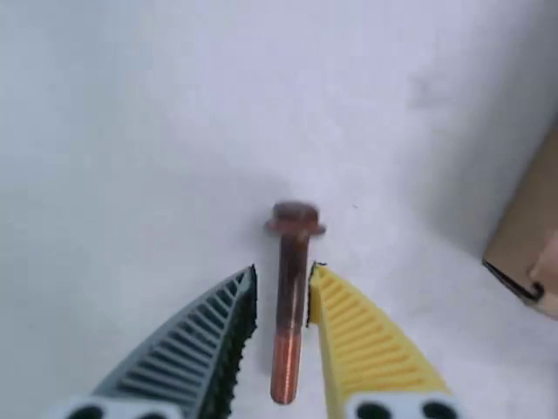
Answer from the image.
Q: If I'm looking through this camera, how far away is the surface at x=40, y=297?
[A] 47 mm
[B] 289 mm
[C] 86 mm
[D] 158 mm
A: D
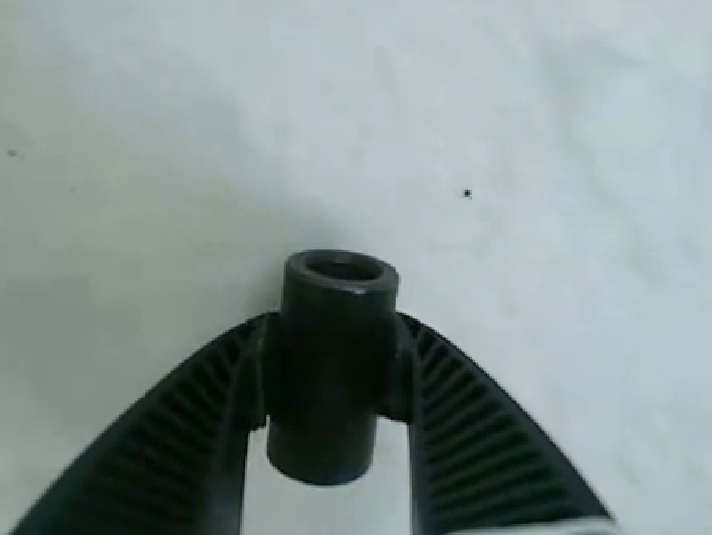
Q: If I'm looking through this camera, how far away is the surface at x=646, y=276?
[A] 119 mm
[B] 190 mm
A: A
